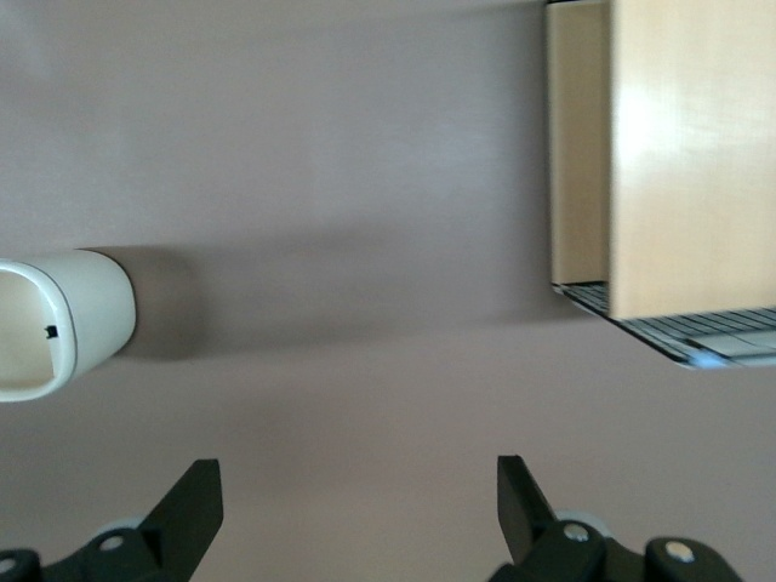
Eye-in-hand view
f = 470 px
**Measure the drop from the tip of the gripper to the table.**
roughly 38.8 cm

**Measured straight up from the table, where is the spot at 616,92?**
roughly 15.4 cm

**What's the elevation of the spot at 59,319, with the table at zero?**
roughly 13.5 cm

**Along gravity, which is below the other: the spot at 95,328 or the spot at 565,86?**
the spot at 565,86

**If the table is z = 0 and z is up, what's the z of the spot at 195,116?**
roughly 0.0 cm

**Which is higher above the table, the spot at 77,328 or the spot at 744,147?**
the spot at 744,147

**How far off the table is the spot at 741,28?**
roughly 15.3 cm

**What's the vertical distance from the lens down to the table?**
roughly 52.7 cm

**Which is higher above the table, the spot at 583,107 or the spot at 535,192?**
the spot at 583,107

